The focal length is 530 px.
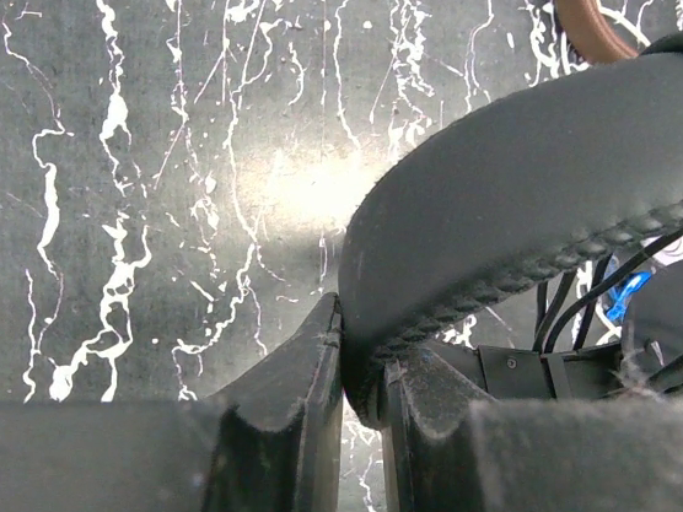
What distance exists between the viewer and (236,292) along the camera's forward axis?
1.111 ft

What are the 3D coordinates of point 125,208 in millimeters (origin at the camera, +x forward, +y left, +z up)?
(327, 130, 29)

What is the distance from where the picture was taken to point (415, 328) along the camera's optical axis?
0.09 m

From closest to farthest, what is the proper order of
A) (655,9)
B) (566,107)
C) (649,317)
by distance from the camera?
(566,107), (649,317), (655,9)

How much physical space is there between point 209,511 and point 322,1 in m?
0.35

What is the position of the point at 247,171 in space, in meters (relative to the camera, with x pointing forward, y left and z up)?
(0.338, 0.059, 0.053)

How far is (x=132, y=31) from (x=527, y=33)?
0.862 feet

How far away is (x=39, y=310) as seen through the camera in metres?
0.32

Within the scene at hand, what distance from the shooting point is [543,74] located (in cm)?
36.8

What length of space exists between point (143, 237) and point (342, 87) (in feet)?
0.52

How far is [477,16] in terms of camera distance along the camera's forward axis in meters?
0.36

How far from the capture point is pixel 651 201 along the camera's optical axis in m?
0.07

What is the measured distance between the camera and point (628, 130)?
7.6cm

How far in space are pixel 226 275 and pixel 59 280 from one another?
3.80 inches

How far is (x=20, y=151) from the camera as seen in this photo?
317 millimetres

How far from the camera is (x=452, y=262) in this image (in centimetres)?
8.6

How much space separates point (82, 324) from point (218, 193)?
11.2 centimetres

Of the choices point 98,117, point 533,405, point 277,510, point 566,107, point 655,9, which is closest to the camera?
point 533,405

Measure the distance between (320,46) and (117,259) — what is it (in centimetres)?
18.5

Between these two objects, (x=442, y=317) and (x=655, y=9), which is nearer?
(x=442, y=317)

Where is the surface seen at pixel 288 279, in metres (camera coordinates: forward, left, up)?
(0.344, 0.034, -0.015)

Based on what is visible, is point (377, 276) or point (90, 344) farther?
point (90, 344)
